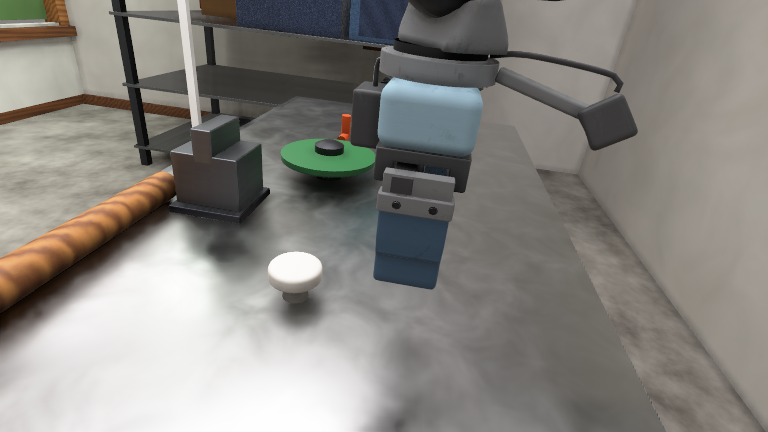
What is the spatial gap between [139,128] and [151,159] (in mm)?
230

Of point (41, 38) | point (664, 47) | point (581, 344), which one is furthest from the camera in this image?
point (41, 38)

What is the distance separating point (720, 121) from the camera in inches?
72.73

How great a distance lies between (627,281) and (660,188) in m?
0.56

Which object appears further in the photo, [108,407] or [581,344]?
[581,344]

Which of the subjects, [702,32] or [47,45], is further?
[47,45]

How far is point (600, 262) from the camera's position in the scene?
2259 millimetres

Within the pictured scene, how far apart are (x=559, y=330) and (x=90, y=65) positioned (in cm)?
465.2

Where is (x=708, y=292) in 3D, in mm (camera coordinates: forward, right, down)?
(1751, 1378, 325)

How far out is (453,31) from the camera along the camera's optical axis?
0.21m

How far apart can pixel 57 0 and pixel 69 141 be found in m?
1.40

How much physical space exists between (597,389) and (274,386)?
0.25m

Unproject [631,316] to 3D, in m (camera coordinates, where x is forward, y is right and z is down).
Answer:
(1.863, 1.118, 0.454)

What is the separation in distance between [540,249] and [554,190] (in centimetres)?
286.7

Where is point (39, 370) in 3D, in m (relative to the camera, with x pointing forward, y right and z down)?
(0.286, -0.239, 0.107)

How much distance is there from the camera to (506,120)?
11.180ft

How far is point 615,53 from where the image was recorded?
120.91 inches

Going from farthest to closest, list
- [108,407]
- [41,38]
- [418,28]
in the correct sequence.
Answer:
[41,38] → [108,407] → [418,28]

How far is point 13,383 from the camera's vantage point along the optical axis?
0.28 meters

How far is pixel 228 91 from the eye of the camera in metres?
2.63

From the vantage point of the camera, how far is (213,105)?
352.8 centimetres

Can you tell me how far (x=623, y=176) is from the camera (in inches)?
105.66

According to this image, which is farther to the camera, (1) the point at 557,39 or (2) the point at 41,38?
(2) the point at 41,38
